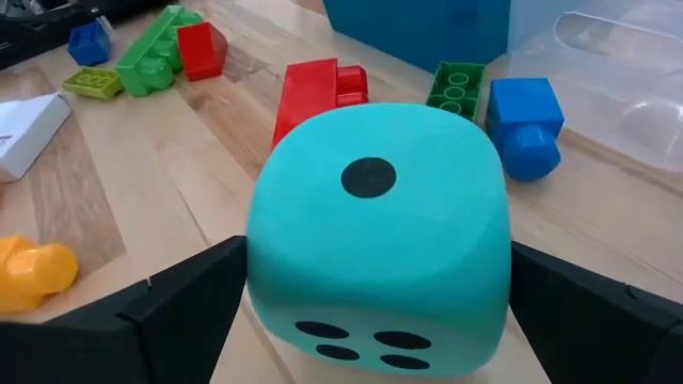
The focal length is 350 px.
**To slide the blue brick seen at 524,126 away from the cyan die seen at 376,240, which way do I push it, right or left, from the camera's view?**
right

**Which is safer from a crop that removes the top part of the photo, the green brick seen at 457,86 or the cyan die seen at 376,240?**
the cyan die

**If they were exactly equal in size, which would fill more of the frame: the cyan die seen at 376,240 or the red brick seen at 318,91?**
the cyan die

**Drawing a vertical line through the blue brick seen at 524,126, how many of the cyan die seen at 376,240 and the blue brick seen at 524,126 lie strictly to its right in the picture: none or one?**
none

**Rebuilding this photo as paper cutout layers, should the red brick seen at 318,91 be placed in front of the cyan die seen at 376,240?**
no

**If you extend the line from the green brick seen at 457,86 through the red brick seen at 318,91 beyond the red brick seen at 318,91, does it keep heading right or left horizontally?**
left

